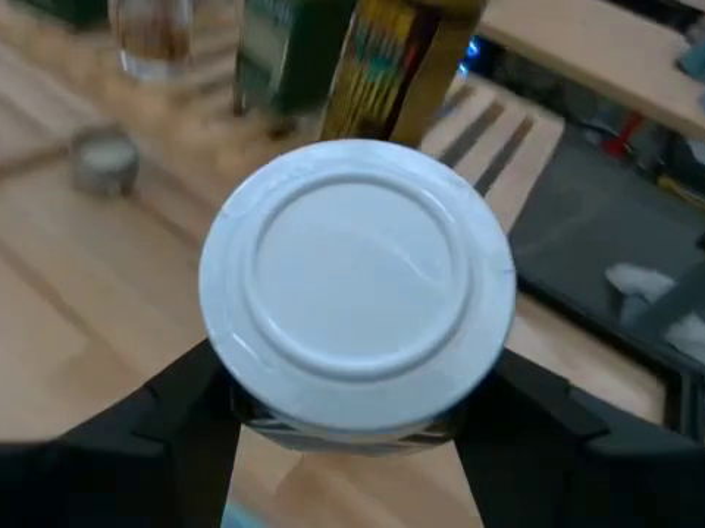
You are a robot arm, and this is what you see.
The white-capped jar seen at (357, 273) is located 1.5in from the end effector's fingertips.
